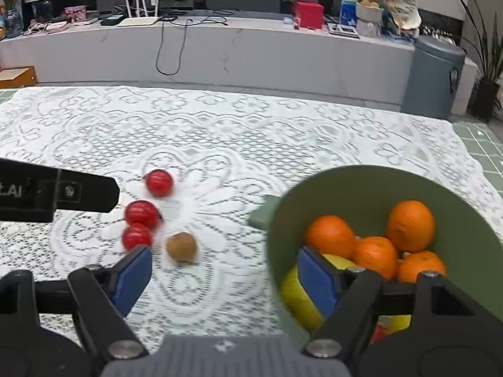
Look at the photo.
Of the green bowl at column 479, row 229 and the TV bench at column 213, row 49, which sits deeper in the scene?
TV bench
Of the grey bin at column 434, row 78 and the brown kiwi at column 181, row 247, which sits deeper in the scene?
grey bin
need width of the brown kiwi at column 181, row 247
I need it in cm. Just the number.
2.9
